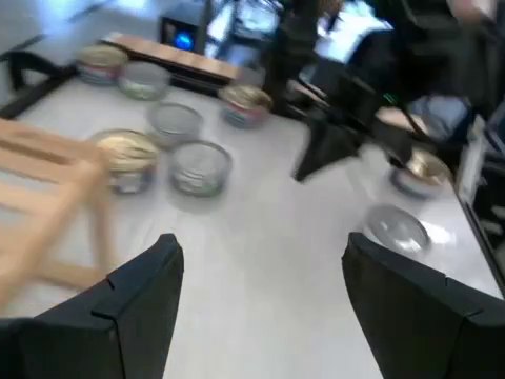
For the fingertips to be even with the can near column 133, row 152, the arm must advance 33 centimeters.
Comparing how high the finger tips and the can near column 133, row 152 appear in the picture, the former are lower.
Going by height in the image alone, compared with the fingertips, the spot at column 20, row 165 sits higher.
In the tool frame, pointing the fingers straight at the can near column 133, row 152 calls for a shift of 14 centimeters left and 4 centimeters down.
